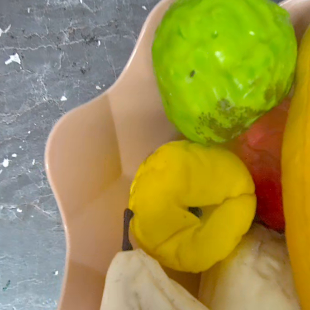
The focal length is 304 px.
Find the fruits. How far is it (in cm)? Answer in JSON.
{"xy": [193, 202], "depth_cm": 14.6}
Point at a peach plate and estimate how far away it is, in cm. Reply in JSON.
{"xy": [80, 155], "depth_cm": 16.3}
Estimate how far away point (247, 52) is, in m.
0.130
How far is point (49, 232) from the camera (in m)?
0.212
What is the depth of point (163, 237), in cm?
14.6
